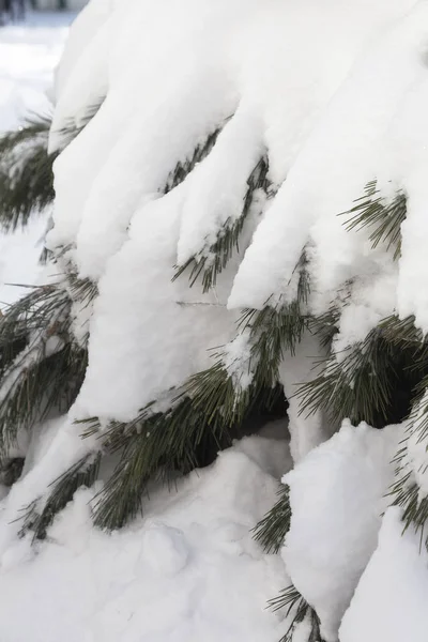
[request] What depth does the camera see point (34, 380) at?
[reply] About 1.56 m.
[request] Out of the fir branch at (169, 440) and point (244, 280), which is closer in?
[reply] Point (244, 280).
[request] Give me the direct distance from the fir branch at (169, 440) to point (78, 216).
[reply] About 0.37 m.
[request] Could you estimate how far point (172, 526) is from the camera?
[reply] About 1.42 m.
